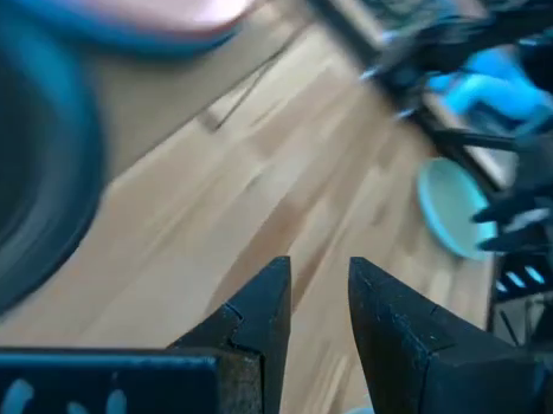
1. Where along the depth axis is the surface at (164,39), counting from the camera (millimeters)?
Around 237 mm
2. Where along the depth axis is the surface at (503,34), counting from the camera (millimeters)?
Around 580 mm
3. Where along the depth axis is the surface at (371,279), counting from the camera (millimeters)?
Around 87 mm
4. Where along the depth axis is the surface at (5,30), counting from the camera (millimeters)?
Around 206 mm
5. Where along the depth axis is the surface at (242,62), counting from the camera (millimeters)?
Around 321 mm
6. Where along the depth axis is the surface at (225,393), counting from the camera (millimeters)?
Around 36 mm
